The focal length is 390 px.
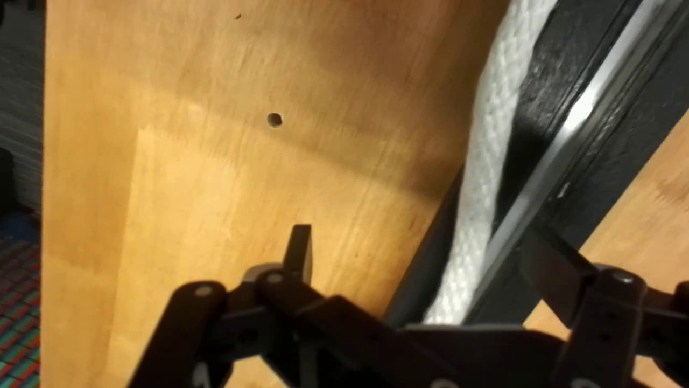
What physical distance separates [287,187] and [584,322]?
0.680 feet

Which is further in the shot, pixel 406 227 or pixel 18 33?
pixel 18 33

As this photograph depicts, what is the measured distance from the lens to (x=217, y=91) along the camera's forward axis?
0.249 meters

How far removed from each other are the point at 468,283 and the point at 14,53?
55.01 inches

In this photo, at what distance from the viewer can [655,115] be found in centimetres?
16.6

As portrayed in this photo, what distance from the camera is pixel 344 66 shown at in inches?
9.07

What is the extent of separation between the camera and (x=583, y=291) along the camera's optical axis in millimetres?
122

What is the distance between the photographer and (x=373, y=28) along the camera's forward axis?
0.220 meters

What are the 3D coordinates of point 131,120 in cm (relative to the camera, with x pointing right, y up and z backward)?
(-14.5, 5.1, -26.6)

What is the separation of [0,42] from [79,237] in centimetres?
115.3

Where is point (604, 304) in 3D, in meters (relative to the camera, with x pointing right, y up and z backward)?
(0.062, -0.026, -0.095)

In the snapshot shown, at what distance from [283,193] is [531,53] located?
0.565 feet

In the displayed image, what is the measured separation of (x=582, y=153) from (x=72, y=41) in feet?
0.973

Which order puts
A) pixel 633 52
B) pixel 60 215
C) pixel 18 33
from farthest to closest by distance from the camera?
pixel 18 33, pixel 60 215, pixel 633 52

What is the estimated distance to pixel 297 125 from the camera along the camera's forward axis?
0.820ft

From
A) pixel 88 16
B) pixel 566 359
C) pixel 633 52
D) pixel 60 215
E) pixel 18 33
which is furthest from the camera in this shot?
pixel 18 33

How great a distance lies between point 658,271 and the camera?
0.257 metres

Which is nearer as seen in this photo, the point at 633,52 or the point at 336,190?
the point at 633,52

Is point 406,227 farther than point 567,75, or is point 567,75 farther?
point 406,227

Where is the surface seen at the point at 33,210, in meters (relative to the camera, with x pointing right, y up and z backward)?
(-1.050, -0.050, -1.325)

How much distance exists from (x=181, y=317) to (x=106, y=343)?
0.347 metres

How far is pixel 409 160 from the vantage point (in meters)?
0.249

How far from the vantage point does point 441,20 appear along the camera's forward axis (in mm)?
213
